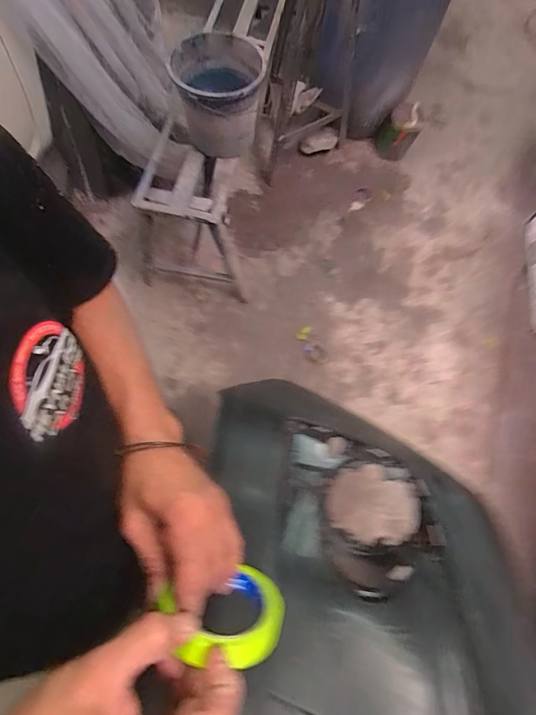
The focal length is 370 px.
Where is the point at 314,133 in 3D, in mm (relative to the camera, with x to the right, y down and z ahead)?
(209, -1016, 1679)

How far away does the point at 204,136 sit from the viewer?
102.0 centimetres

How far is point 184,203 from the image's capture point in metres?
1.086

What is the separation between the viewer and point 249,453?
2.323 feet

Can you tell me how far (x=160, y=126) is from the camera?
4.200 feet

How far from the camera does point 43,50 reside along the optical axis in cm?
83.8

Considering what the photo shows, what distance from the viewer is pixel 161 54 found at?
4.116ft

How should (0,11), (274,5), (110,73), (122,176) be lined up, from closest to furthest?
(0,11)
(110,73)
(122,176)
(274,5)

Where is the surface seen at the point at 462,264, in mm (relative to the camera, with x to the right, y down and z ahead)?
(851, -407, 1623)

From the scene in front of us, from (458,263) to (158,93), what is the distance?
4.427 ft

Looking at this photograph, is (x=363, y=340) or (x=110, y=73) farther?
(x=363, y=340)

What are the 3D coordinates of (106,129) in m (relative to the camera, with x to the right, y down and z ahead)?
(-0.490, -0.691, 1.122)

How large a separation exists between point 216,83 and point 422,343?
117.2cm

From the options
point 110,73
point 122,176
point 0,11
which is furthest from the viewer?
point 122,176

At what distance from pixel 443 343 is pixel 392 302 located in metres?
0.267

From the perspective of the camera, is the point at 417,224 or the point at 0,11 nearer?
the point at 0,11

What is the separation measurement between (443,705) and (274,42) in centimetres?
205.6

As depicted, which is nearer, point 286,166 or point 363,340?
point 363,340

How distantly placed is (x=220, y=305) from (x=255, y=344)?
0.221 meters

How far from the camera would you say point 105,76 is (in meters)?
0.989

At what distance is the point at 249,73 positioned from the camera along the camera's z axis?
3.341 ft

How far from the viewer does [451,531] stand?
1.615 feet

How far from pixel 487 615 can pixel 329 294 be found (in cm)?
131.6
